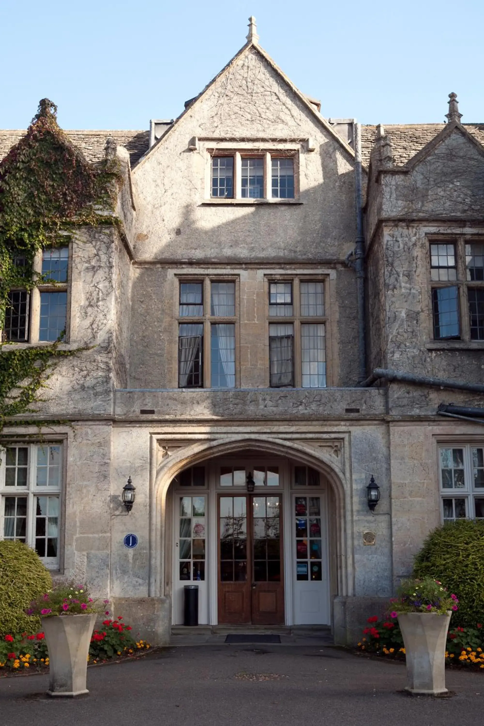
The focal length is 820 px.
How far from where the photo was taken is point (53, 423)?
13508mm

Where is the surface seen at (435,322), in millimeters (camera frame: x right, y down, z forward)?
(3360, -696, 14227)

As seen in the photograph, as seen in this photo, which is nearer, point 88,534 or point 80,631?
point 80,631

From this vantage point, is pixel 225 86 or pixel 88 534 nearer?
pixel 88 534

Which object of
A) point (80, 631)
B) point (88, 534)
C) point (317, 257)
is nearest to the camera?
point (80, 631)

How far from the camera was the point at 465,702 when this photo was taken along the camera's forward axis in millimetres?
8703

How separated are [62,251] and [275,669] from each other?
783cm

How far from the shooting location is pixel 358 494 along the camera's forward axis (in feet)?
44.5

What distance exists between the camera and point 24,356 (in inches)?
540

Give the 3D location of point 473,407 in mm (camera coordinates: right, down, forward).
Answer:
(3834, 740, 13555)

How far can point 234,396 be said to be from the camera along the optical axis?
13906mm

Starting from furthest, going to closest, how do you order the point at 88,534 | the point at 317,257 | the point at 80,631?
the point at 317,257, the point at 88,534, the point at 80,631

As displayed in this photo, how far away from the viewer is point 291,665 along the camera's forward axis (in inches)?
440

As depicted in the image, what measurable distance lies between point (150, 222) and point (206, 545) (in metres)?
6.31

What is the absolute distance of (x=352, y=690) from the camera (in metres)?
9.39

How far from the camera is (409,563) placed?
518 inches

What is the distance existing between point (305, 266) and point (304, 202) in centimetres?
130

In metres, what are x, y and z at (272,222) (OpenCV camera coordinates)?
(0.59, -2.72, 15.83)

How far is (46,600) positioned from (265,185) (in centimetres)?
953

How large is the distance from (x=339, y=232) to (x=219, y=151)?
9.50 feet

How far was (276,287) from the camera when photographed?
15.8 meters

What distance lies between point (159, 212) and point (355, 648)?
8715 mm
